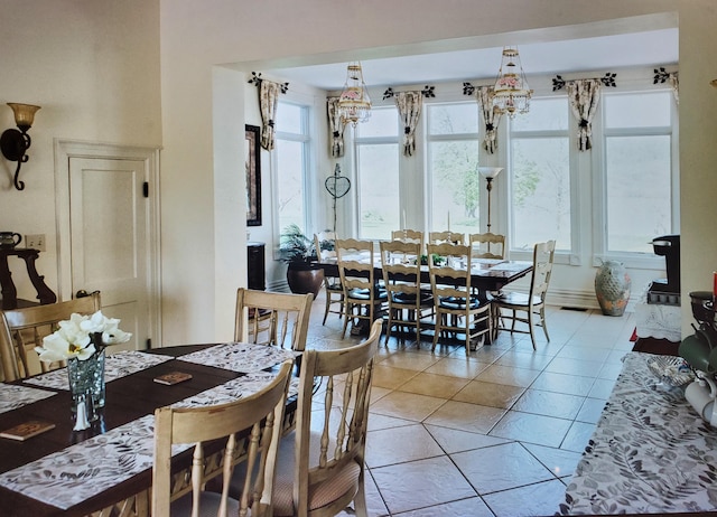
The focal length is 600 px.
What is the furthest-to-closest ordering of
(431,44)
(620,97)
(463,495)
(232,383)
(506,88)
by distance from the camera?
(620,97) > (506,88) > (431,44) > (463,495) > (232,383)

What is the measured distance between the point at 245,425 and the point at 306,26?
312 cm

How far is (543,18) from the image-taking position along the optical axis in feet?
10.7

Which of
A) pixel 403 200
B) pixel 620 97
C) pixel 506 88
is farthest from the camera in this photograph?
pixel 403 200

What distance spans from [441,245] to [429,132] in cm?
389

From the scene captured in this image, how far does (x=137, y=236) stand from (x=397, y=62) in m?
4.34

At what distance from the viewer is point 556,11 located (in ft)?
10.6

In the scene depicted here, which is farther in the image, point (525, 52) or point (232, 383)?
point (525, 52)

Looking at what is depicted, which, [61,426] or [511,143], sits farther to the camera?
[511,143]

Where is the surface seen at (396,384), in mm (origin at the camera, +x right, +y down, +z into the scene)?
(300, 1008, 4770)

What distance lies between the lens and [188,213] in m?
4.47

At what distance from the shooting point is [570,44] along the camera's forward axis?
6.56 metres

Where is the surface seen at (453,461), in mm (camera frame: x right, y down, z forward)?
(533, 1145, 3359)

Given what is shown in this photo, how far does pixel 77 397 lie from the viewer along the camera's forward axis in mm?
1857

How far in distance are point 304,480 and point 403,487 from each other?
4.35 feet

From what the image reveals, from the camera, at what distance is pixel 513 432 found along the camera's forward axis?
12.4 ft

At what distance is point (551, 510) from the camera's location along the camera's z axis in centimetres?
276

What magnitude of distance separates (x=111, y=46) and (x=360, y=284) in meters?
3.22

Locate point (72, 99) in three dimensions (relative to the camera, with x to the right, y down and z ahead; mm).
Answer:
(-1881, -1049, 3920)

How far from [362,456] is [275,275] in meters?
6.49

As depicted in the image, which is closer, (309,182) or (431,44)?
(431,44)

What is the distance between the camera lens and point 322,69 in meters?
7.94

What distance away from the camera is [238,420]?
144cm
